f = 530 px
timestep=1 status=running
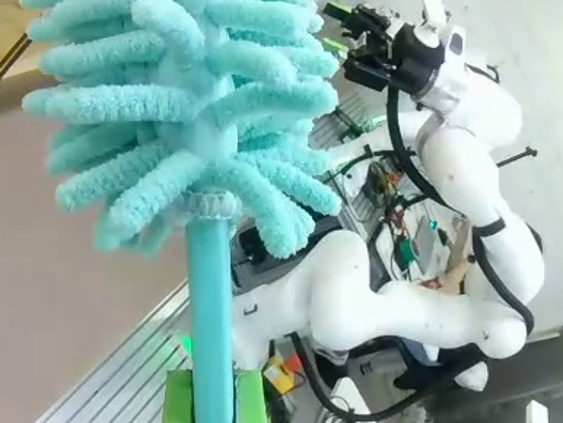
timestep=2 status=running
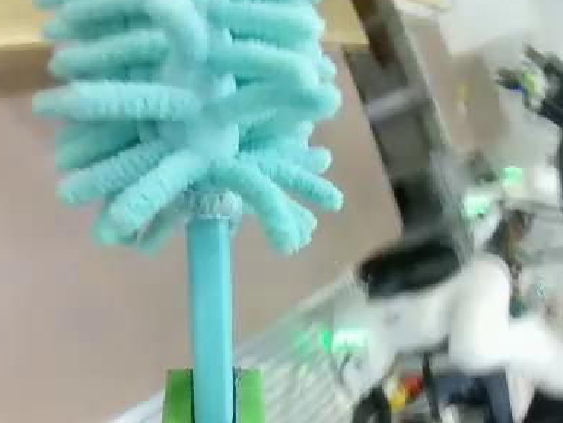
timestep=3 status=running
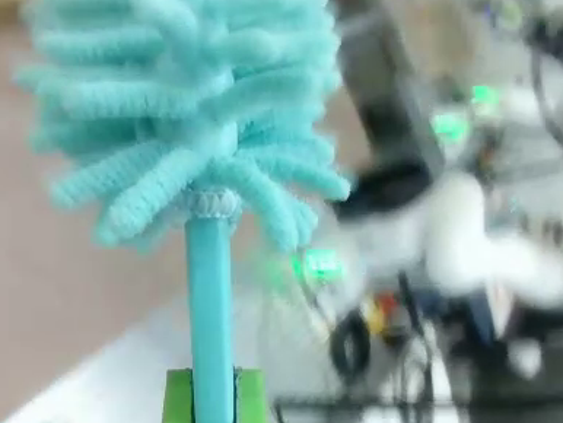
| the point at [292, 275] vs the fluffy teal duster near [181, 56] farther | the point at [292, 275] |
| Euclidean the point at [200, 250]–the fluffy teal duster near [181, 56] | 42 mm |
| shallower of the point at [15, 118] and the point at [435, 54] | the point at [15, 118] |
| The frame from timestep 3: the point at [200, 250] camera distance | 114 mm |
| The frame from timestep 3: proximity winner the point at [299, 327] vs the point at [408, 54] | the point at [299, 327] |
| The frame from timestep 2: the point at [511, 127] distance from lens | 3069 mm |
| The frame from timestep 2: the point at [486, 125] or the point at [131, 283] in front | the point at [131, 283] |
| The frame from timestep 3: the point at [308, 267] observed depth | 1167 mm |
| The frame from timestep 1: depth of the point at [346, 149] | 2154 mm |
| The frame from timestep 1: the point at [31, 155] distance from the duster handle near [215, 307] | 779 mm |
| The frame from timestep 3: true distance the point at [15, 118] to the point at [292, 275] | 719 mm |
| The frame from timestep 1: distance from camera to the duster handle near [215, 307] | 111 mm |
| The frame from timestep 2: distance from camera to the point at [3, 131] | 577 mm |
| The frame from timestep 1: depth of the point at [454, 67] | 720 mm |
